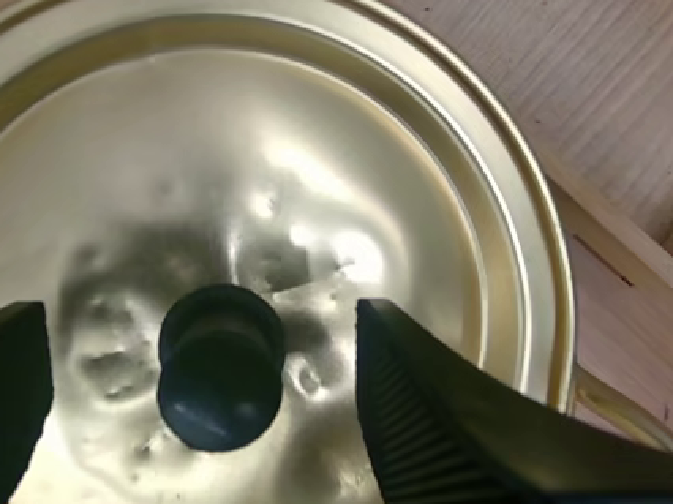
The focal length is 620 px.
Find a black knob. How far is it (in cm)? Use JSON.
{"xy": [220, 364], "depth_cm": 11.3}
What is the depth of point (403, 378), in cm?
9.4
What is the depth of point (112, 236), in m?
0.140
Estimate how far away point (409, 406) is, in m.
0.090
